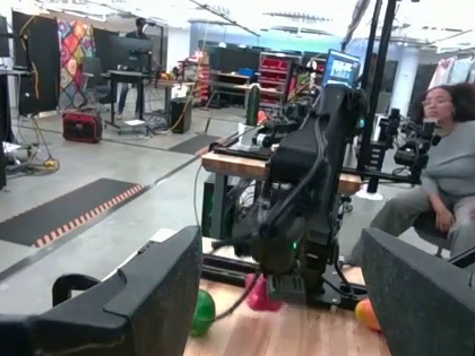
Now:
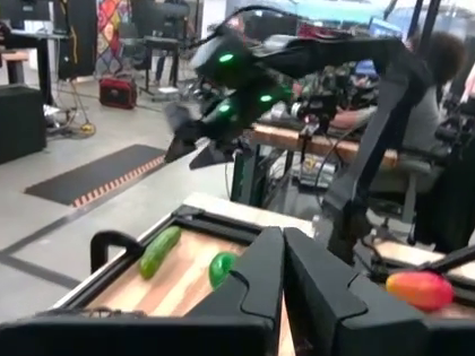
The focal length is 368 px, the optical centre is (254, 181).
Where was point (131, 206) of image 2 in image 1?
[98, 243]
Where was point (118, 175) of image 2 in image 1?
[83, 212]
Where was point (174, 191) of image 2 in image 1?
[143, 226]
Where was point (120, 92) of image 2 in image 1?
[85, 126]
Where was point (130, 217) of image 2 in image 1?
[97, 255]
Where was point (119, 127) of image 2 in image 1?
[84, 161]
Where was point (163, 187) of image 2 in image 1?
[131, 221]
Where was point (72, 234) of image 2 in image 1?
[35, 276]
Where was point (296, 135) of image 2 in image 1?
[263, 164]
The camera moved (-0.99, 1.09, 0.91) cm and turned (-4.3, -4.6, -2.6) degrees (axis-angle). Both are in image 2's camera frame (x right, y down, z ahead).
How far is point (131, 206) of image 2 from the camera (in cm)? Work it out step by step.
In image 1: (98, 243)
Lens distortion: small
Corrected for the turn = (98, 243) rotated by (4.3, 4.6, 2.6) degrees = (131, 207)
Parallax in y = 207 - 206 = 1 px, too small to triangulate
Estimated depth ≈ 280.3 cm
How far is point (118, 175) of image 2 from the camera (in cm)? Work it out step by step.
In image 1: (83, 212)
Lens distortion: small
Corrected for the turn = (83, 212) rotated by (4.3, 4.6, 2.6) degrees = (118, 177)
Parallax in y = 177 - 175 = 2 px, too small to triangulate
Estimated depth ≈ 329.3 cm
